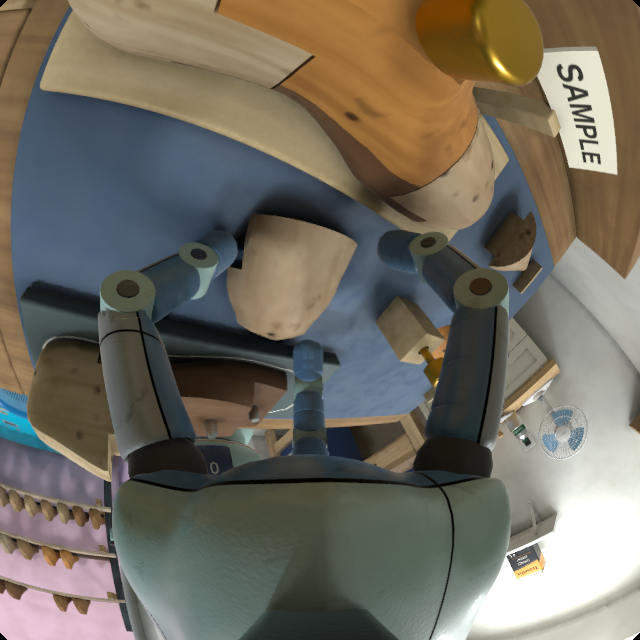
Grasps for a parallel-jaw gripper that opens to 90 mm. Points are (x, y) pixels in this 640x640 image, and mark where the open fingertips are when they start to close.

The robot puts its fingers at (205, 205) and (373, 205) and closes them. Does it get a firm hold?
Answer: No

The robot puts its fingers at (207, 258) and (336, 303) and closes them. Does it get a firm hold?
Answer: Yes

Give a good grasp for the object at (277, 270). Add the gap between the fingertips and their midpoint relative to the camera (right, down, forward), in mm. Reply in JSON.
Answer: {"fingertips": [[213, 301], [368, 237]], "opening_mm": 90, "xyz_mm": [-15, -27, 138]}

